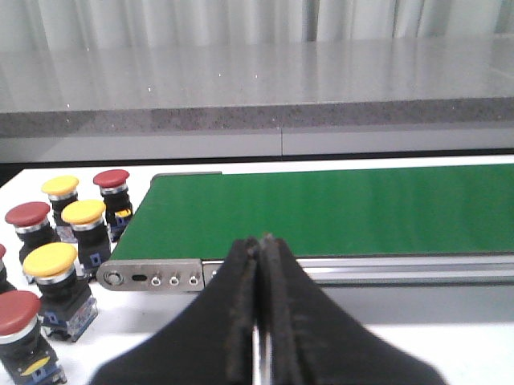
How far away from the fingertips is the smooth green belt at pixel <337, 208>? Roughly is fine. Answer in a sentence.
The Euclidean distance from the gripper fingertips to the smooth green belt at pixel <337, 208> is 26 centimetres.
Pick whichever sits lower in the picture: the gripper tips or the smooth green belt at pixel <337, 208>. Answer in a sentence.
The gripper tips are lower in the picture.
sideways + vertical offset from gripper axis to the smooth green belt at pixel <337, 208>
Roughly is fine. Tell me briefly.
You'd move 8 centimetres to the right and 9 centimetres down.
